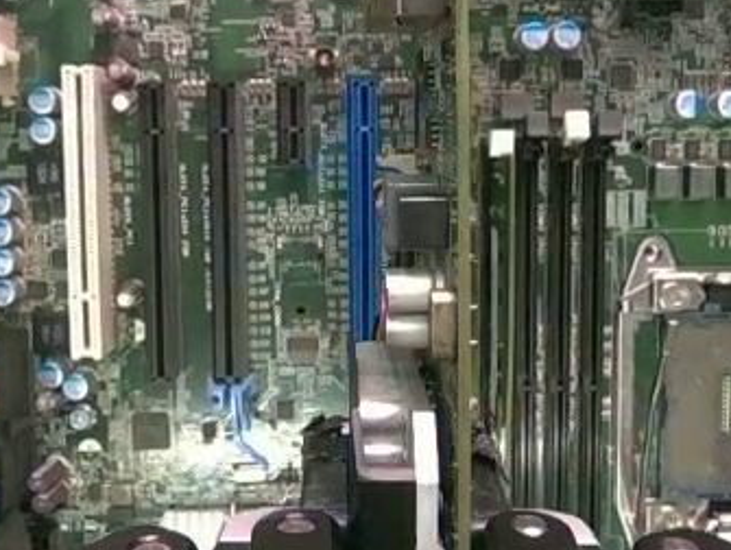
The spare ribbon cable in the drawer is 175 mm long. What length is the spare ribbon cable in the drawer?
The spare ribbon cable is 175 mm long.
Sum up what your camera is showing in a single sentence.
It's a close view of the inside of a computer, with a green motherboard, expansion slots, memory slots and a board standing edge-on.
At what distance from the camera does point [406, 470] appear? I need it in cm. Round it. Tell me briefly.
About 12 centimetres.
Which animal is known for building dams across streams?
The beaver
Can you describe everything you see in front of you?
I see a green circuit board filled with slots, chips and capacitors, including a white slot, several black ones and a blue one. Another green board stands edge-on across the view, with large silver and black components on its left side. Long upright memory slots and part of a metal socket frame are on the right, and dark rounded parts with pale trim run along the bottom edge.
